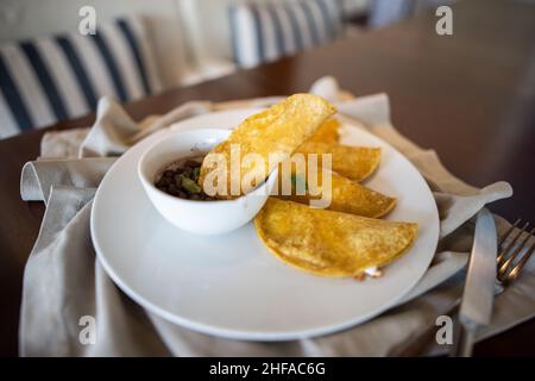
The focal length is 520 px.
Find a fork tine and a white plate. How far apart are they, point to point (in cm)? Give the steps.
Fork tine: at (510, 244), depth ≈ 42.3 cm
White plate: at (241, 258), depth ≈ 40.4 cm
Gap in the image plane ≈ 21.7 cm
Depth gap = 42.3 - 40.4 = 1.9 cm
Straight-line distance = √(gap in the image plane² + depth gap²) = √(21.7² + 1.9²) = 21.8 cm
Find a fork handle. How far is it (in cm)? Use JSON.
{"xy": [422, 336], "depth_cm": 37.6}
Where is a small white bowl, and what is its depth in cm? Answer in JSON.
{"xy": [193, 208], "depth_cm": 39.2}
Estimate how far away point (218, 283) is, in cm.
38.3
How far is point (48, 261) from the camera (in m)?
0.401
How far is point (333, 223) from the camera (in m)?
0.424
